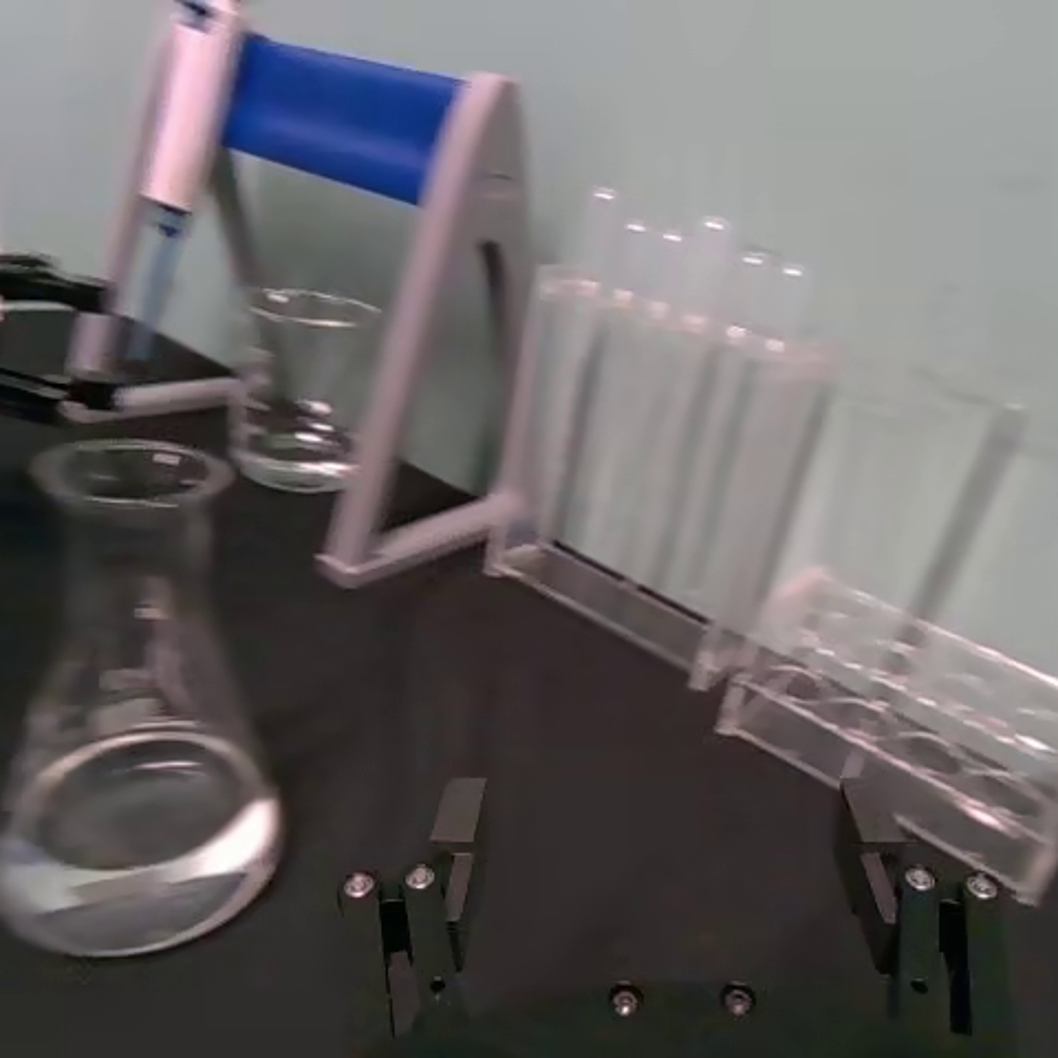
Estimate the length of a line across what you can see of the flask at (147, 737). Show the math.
Real span ≈ 15.7 cm
Edges: (120, 955), (185, 445)
Apparent span = √((185 − 120)² + (955 − 445)²) = 514 px
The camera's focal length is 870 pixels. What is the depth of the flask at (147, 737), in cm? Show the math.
Distance = focal length × real span ÷ apparent span = 870 × 15.7 ÷ 514 = 26.6 cm
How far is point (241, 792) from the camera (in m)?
0.284
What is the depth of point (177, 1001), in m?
0.258
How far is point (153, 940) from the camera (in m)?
0.267
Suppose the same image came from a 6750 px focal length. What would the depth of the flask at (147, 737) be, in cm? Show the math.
Distance = focal length × real span ÷ apparent span = 6750 × 15.7 ÷ 514 = 206.2 cm
